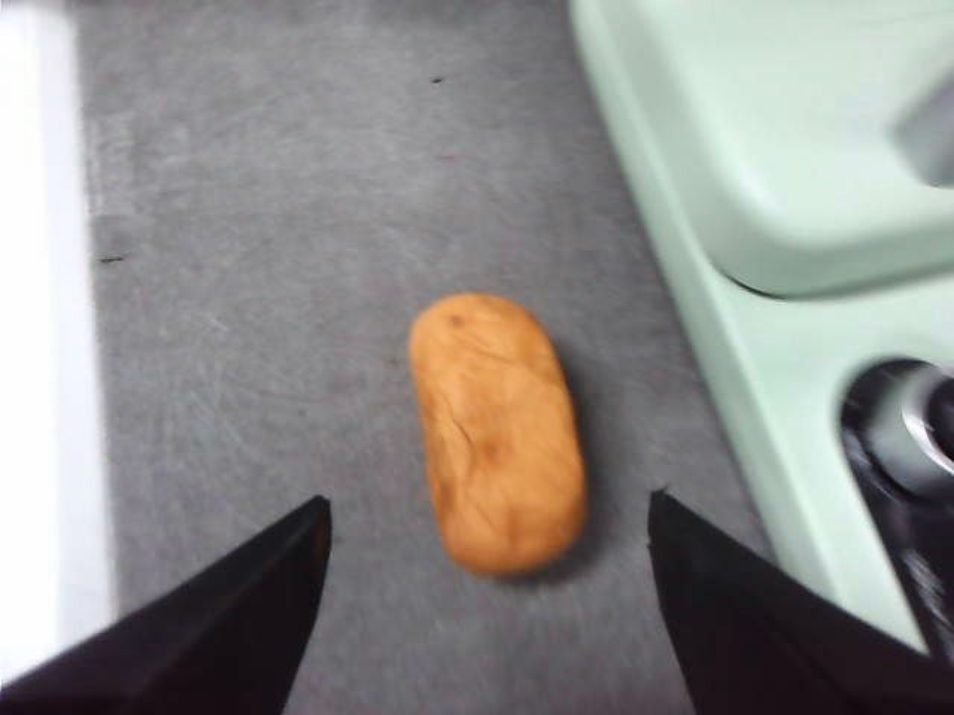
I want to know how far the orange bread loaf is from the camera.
19.8 cm or so.
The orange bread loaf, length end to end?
About 9.0 cm.
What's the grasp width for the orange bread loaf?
Somewhere near 4.6 cm.
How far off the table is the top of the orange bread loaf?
It reaches 4.8 cm.
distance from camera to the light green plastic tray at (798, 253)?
That's 19.3 cm.
